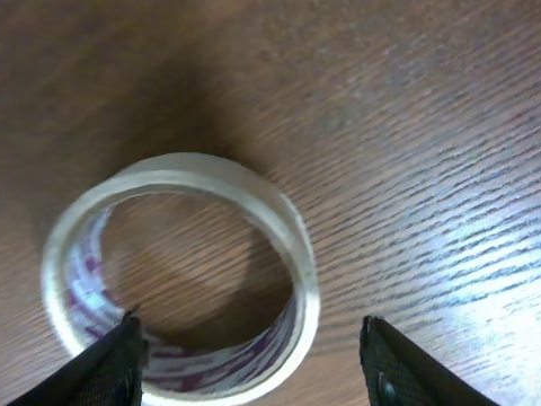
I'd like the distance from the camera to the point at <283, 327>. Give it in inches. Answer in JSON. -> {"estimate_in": 5.4}
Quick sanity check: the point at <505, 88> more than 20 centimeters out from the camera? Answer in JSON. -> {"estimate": false}
